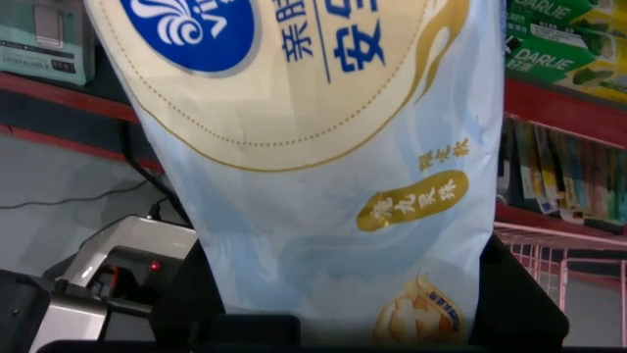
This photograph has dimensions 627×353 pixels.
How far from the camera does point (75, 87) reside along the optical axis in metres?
0.696

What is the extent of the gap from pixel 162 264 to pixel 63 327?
0.687 meters

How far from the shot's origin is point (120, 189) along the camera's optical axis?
3.785 ft

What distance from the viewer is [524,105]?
0.355 metres

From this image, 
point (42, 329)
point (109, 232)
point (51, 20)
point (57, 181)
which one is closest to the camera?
point (42, 329)

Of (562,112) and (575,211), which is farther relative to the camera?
(575,211)

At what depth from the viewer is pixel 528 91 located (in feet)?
1.129

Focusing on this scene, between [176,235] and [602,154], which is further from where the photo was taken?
[176,235]

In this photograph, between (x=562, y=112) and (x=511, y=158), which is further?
(x=511, y=158)

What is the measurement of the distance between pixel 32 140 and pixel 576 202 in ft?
5.370

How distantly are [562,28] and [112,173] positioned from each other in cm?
128.6

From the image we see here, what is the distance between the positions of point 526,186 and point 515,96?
433 millimetres

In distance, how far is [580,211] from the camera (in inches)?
27.13

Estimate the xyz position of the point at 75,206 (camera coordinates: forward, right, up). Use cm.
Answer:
(114.6, -84.3, -10.5)

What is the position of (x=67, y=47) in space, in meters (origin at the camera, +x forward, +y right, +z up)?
(0.660, -0.504, 0.265)

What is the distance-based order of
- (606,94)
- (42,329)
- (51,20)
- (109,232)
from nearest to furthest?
1. (42,329)
2. (606,94)
3. (51,20)
4. (109,232)

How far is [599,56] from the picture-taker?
0.300m

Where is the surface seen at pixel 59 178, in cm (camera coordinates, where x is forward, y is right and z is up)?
(114.8, -90.5, -0.7)

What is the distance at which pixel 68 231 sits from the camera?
3.739ft

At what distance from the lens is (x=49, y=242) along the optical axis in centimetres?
113.5

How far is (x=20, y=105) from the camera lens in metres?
1.032

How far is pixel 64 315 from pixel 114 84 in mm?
577

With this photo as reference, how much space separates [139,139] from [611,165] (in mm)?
1253
